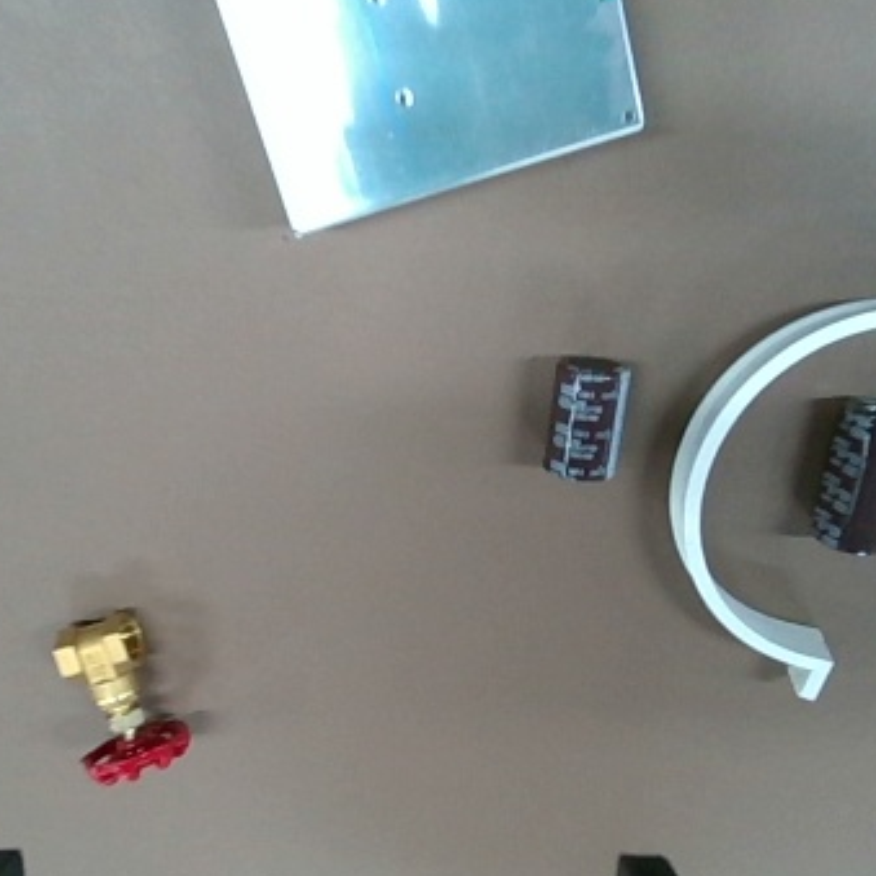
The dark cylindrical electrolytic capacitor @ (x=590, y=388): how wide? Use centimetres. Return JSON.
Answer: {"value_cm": 2.9}
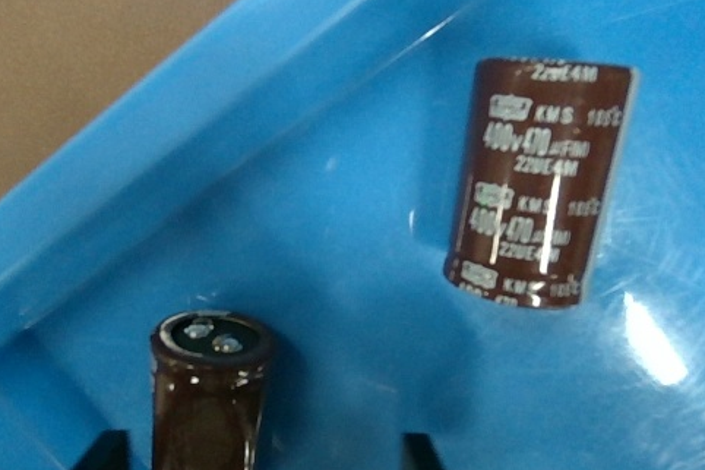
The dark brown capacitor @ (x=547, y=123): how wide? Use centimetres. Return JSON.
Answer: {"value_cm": 2.5}
